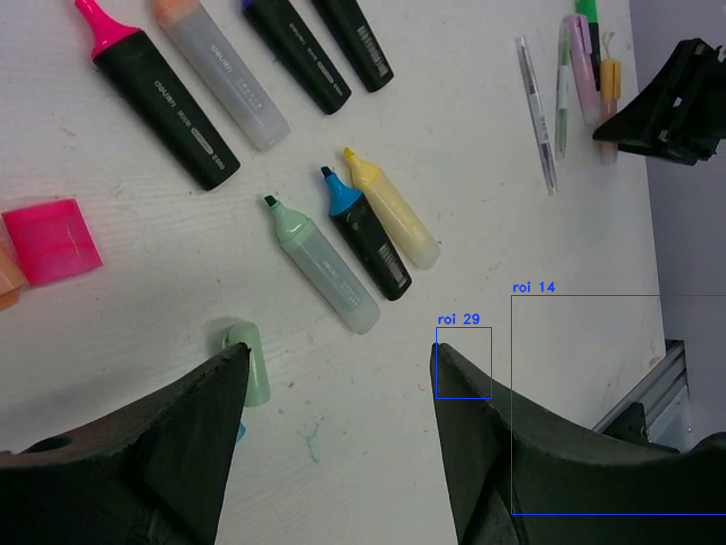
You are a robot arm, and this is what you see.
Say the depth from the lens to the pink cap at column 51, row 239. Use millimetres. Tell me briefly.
174 mm, roughly.
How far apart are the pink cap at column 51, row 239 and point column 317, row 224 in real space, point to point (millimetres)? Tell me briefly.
Estimated: 136 mm.
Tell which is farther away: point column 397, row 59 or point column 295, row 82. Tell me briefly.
Looks like point column 397, row 59.
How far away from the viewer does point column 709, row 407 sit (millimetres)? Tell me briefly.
Maybe 685 mm.
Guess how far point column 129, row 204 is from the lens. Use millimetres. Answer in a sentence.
I'd estimate 205 mm.
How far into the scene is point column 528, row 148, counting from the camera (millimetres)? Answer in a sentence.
It's roughly 426 mm from the lens.
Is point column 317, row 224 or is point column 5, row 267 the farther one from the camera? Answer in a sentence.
My answer is point column 317, row 224.
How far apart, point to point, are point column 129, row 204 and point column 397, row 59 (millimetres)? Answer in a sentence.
They're about 213 mm apart.
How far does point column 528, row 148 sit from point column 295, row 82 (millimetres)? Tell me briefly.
Just about 257 mm.
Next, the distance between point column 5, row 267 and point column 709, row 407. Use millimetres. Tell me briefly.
approx 873 mm
